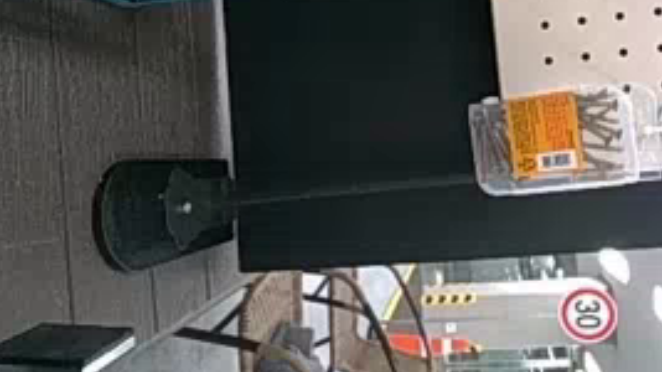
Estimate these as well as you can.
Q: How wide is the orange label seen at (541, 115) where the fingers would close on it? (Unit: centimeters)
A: It measures about 4.2cm.
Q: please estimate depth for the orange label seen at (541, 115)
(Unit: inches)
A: 13.7in from the camera.
